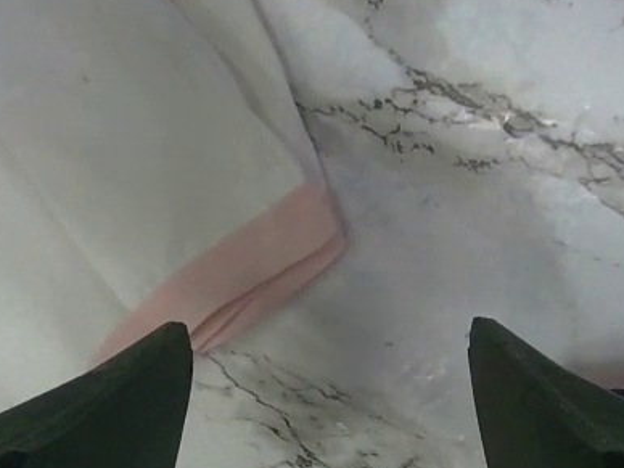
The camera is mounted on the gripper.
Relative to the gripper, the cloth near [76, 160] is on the left.
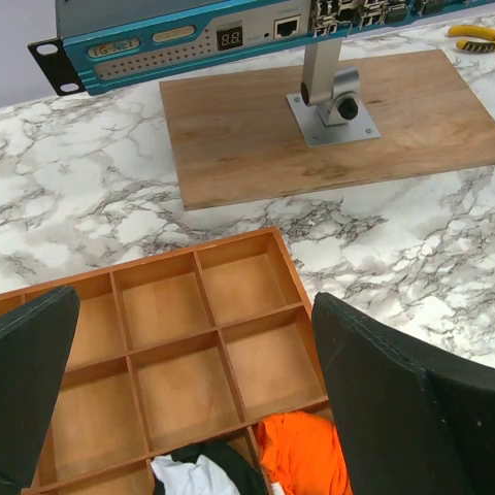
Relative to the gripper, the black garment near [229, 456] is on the right.
